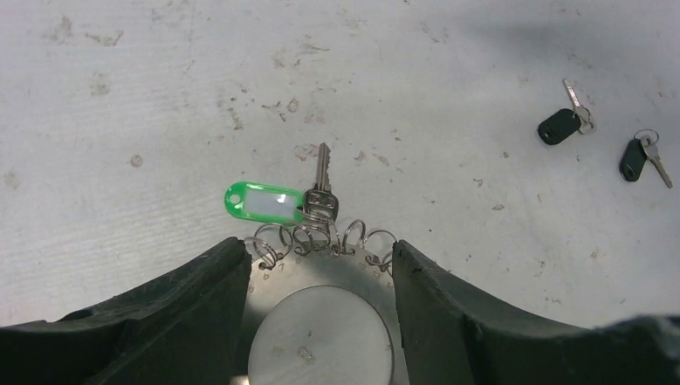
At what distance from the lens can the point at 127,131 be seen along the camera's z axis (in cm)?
21.0

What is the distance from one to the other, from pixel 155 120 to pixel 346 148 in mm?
117

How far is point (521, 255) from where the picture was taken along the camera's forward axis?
279mm

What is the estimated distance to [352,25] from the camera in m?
0.28

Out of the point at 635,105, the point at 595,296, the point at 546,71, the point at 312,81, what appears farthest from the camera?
the point at 635,105

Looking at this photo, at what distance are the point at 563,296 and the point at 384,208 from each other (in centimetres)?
15.7

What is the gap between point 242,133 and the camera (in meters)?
0.23

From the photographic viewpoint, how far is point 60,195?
0.626ft

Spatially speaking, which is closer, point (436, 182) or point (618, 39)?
point (436, 182)

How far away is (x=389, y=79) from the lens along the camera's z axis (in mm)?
279

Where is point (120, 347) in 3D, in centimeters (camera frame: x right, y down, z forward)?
(-3.6, 2.5, 6.0)

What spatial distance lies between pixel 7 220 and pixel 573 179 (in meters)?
0.38

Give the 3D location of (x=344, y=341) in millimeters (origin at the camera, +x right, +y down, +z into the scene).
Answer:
(3, 88, 221)

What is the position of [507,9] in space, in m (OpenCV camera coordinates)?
(0.149, -0.163, 0.341)

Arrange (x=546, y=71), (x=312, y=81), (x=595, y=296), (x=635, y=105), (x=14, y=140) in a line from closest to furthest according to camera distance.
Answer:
(x=14, y=140), (x=312, y=81), (x=595, y=296), (x=546, y=71), (x=635, y=105)

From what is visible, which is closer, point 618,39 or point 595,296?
point 595,296

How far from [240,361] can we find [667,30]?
531mm

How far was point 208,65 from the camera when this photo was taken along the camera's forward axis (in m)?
0.23

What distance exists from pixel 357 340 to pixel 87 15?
25.0 cm

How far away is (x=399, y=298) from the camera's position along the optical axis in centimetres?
13.0

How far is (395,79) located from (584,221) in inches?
7.56

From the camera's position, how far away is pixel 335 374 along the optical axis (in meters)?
0.21

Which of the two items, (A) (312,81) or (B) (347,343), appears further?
(A) (312,81)
